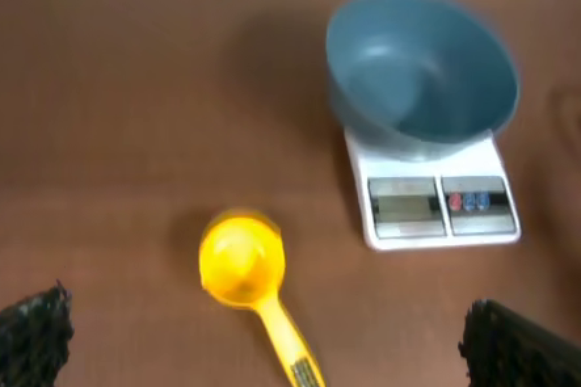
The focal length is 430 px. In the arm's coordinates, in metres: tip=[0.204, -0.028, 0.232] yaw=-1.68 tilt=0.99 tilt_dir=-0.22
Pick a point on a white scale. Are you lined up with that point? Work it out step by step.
White scale: pixel (436, 202)
Spot straight below the gripper: (217, 382)
Offset right in the picture ≈ 0.186 m
Offset up in the picture ≈ 0.149 m
Picture right, in the arm's axes = (cos(yaw), sin(yaw)) = (cos(-1.68), sin(-1.68)) = (-0.109, -0.994)
Picture up, in the arm's axes = (-sin(yaw), cos(yaw)) = (0.994, -0.109)
Move = offset right · picture right + offset up · picture up = 0.186 · (-0.109, -0.994) + 0.149 · (0.994, -0.109) = (0.128, -0.201) m
Target = tip + move = (0.204, -0.028) + (0.128, -0.201) = (0.332, -0.229) m
Distance to move = √(0.128² + (-0.201)²) = 0.238 m
Lined up (within 0.02 m)? 0.238 ≥ 0.02, so no
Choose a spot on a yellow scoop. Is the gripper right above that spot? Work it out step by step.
Yellow scoop: pixel (240, 253)
Spot straight below the gripper: (217, 382)
Offset right in the picture ≈ 0.010 m
Offset up in the picture ≈ 0.090 m
Picture right, in the arm's axes = (cos(yaw), sin(yaw)) = (cos(-1.68), sin(-1.68)) = (-0.109, -0.994)
Picture up, in the arm's axes = (-sin(yaw), cos(yaw)) = (0.994, -0.109)
Move = offset right · picture right + offset up · picture up = 0.010 · (-0.109, -0.994) + 0.090 · (0.994, -0.109) = (0.088, -0.020) m
Target = tip + move = (0.204, -0.028) + (0.088, -0.020) = (0.292, -0.048) m
Distance to move = √(0.088² + (-0.020)²) = 0.090 m
Lined up (within 0.02 m)? 0.090 ≥ 0.02, so no
